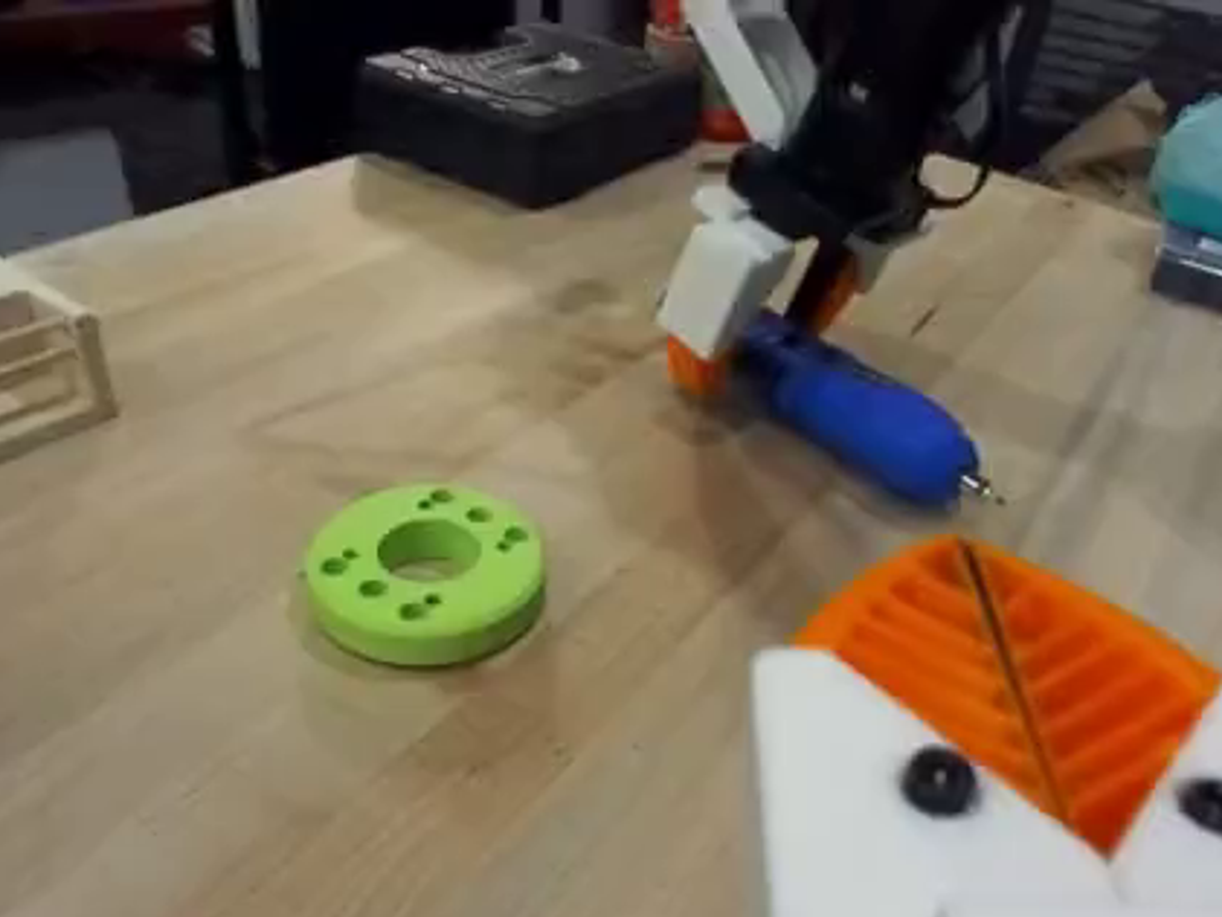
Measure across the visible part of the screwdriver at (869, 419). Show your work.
Actual span ≈ 4.4 cm
Endpoints: (844, 459), (894, 381)
Span in pixels = sqrt((894 - 844)^2 + (459 - 381)^2) = 93 px
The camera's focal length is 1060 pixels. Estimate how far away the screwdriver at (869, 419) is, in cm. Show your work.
Distance = focal length * actual span / span in pixels = 1060 * 4.4 / 93 = 50.2 cm
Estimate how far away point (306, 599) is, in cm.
39.9
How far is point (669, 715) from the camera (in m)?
0.379
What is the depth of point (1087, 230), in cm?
84.4
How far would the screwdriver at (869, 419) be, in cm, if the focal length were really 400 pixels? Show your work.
Distance = focal length * actual span / span in pixels = 400 * 4.4 / 93 = 18.9 cm
